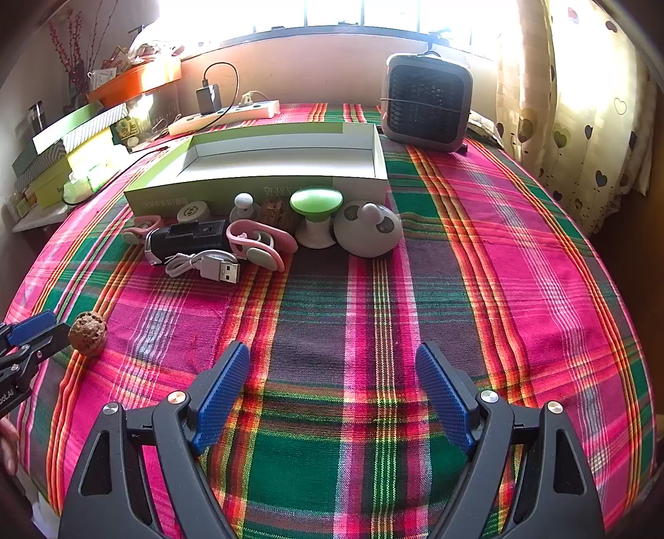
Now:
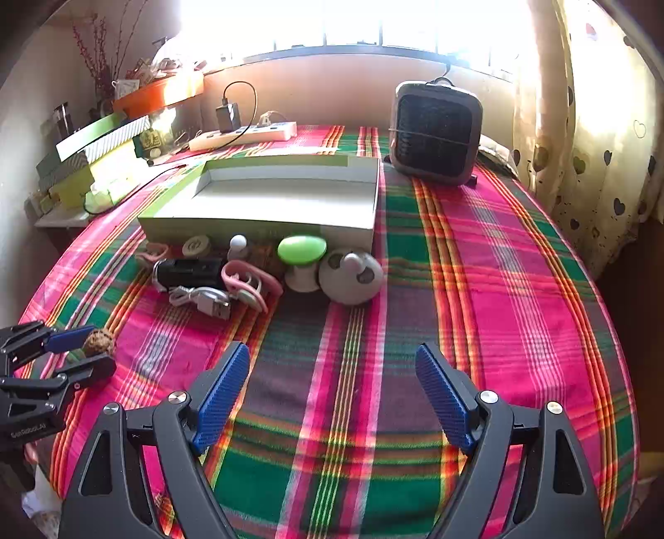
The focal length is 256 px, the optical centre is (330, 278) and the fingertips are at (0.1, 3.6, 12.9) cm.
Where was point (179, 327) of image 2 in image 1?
[179, 299]
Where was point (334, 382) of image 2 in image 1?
[370, 336]
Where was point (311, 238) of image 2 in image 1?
[324, 190]
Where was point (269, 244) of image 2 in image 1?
[278, 200]
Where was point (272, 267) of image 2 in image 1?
[283, 224]
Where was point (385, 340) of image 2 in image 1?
[414, 289]
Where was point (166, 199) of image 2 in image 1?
[152, 175]
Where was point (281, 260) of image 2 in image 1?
[296, 212]
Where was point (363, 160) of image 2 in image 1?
[358, 126]
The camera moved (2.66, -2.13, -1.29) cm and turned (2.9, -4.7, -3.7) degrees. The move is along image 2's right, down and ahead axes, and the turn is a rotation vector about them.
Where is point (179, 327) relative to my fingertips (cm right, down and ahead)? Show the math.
Match in image 1: (179, 299)
Lens distortion: too large to triangulate
Depth ≈ 16.2 cm
Right of the camera ≈ -11.1 cm
Down from the camera ≈ 3.6 cm
Offset = (right, down, depth) - fingertips = (-11.1, 3.6, 16.2) - (0.1, 3.6, 12.9) = (-11.2, 0.0, 3.3) cm
Between the fingers? no
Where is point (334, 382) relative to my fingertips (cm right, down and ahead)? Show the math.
Match in image 1: (370, 336)
Lens distortion: small
With the camera's turn undone = (370, 336) rotated by (-2.9, 4.7, 3.7) degrees = (388, 354)
Disparity in x = 388 - 334 = 54 px
Pixels from centre = 388 - 330 = 58 px
Depth = (focal length × move right - pixels from centre × move ahead) / disparity = (256 × 2.66 - 58 × (-1.29)) / 54 = (680.96 - (-74.82)) / 54 = 755.78 / 54 = 14.0 cm
Right of the camera ≈ 0.3 cm
Down from the camera ≈ 6.0 cm
Offset = (right, down, depth) - fingertips = (0.3, 6.0, 14.0) - (0.1, 3.6, 12.9) = (0.2, 2.4, 1.1) cm
Between the fingers? no
